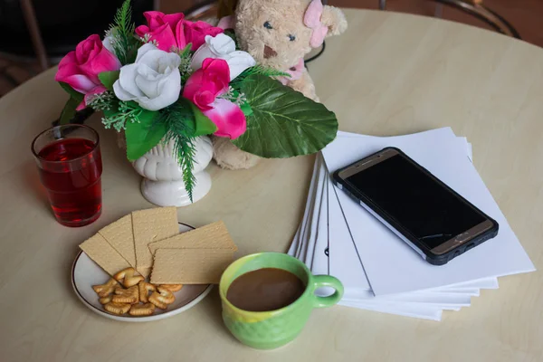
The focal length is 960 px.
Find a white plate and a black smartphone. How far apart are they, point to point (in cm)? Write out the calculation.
White plate: at (99, 276), depth ≈ 92.1 cm
Black smartphone: at (416, 205), depth ≈ 95.0 cm
Difference across the image ≈ 31.7 cm
Depth difference = 95.0 - 92.1 = 2.9 cm
Total distance = sqrt(difference across the image^2 + depth difference^2) = sqrt(31.7^2 + 2.9^2) = 31.8 cm
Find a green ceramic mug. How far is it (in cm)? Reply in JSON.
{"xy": [279, 319], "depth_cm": 82.3}
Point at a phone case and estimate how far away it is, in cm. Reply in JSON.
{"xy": [401, 229], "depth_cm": 92.9}
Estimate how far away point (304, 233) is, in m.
0.961
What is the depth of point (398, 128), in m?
1.113
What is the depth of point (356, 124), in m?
1.121
